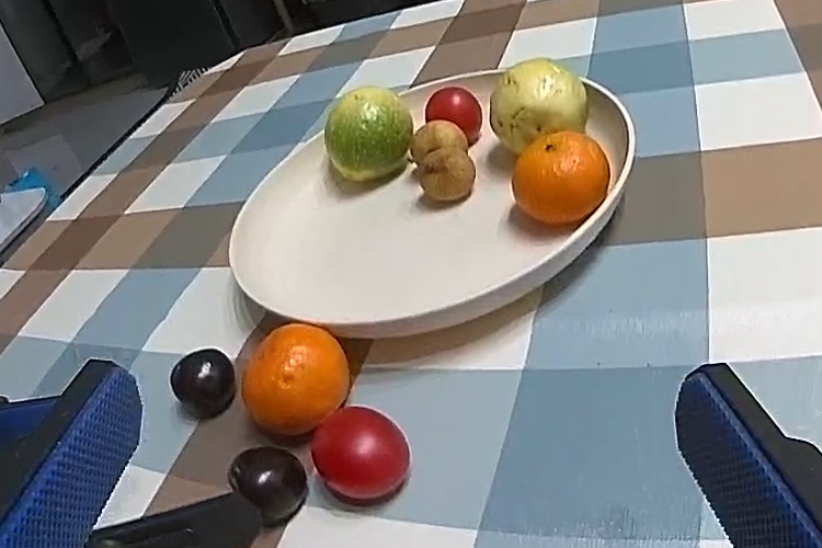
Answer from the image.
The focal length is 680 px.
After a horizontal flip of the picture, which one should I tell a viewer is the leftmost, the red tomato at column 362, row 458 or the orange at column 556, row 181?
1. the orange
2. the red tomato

1

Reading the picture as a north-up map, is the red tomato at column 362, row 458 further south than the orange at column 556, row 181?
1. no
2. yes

2

